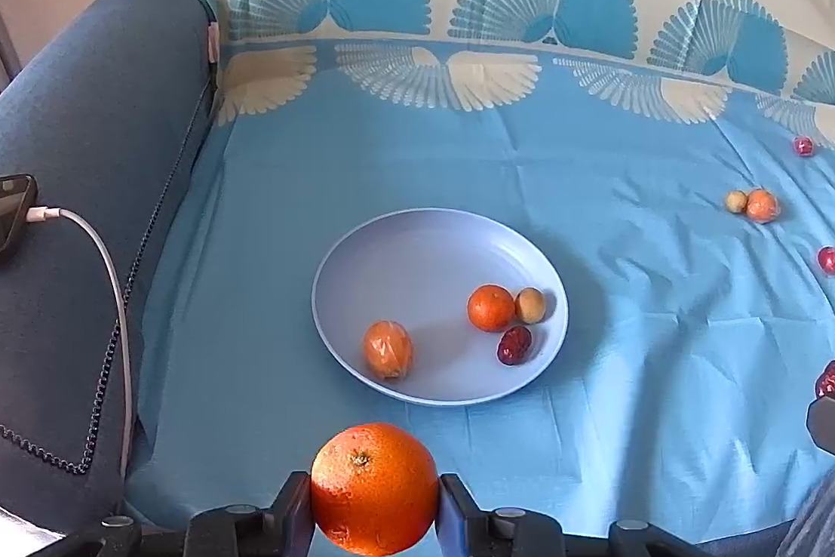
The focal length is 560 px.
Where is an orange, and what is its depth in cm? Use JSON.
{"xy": [373, 488], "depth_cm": 13.4}
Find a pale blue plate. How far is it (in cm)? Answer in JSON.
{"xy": [342, 268], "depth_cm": 44.7}
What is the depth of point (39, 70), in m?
0.419
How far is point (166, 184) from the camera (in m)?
0.492
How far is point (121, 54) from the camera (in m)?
0.460
